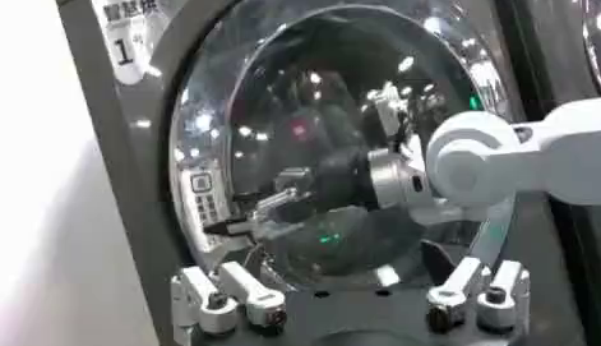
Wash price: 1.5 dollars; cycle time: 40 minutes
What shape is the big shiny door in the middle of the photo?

The big shiny door is round.

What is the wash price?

The wash price is 1.5 dollars.

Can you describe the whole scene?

A white robotic arm with a dark gripper reaches in front of a grey machine with a round, glossy door. The door reflects many bright lights, and there is a label with dark writing on its left side. More white and black mechanical parts sit along the bottom, and a plain white area fills the left edge.

How far apart, point to point, are the spot at x=88, y=107 and the door at x=340, y=133? I need it in millimetres. No need to be exact. Leave out the unit.

342

The spot at x=476, y=101 to the spot at x=433, y=75, how far? I need it in millimetres. No need to be exact. Leave out the unit.

86

I need to know: is the door at x=340, y=133 nearer the camera than the spot at x=590, y=73 is? (yes/no)

yes

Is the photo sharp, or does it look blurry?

The photo looks rather soft and blurry, with little fine detail.

